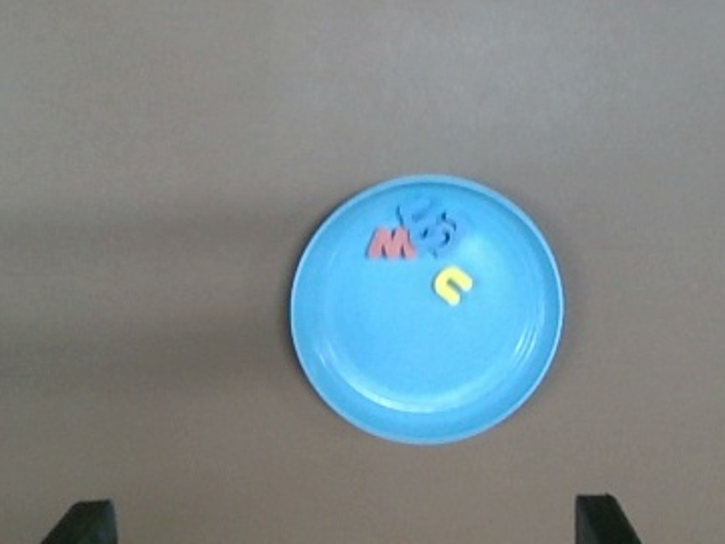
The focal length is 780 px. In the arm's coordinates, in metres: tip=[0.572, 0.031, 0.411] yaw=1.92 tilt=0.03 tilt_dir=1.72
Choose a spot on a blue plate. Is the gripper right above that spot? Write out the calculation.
Blue plate: pixel (428, 304)
Going straight down, the gripper lands at: (363, 239)
Gap right in the image ≈ 0.048 m
Gap up in the image ≈ -0.050 m
Image right, in the arm's axes = (cos(yaw), sin(yaw)) = (cos(1.92), sin(1.92)) = (-0.342, 0.940)
Image up, in the arm's axes = (-sin(yaw), cos(yaw)) = (-0.940, -0.342)
Move = gap right × image right + gap up × image up = 0.048 × (-0.342, 0.940) + (-0.050) × (-0.940, -0.342) = (0.031, 0.062) m
Goal = tip + move = (0.572, 0.031) + (0.031, 0.062) = (0.603, 0.093) m
Distance to move = √(0.031² + 0.062²) = 0.069 m
Lined up (within 0.02 m)? 0.069 ≥ 0.02, so no
